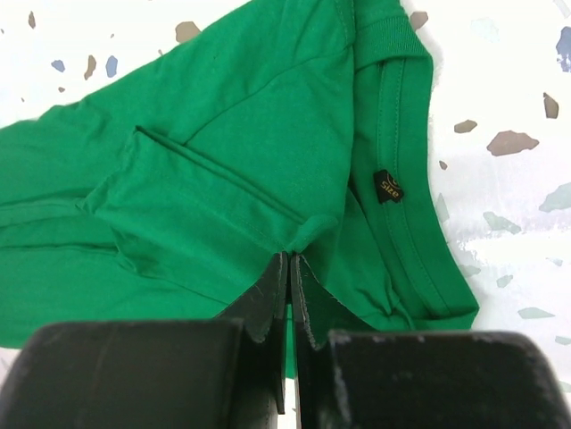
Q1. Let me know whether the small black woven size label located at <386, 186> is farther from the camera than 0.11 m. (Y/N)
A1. Y

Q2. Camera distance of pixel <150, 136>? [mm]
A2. about 232 mm

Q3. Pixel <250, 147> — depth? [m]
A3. about 0.212 m

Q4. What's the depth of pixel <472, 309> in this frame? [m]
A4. about 0.184 m

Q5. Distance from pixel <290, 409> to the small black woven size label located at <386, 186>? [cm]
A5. about 17.0 cm

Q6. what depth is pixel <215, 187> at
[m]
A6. about 0.224 m

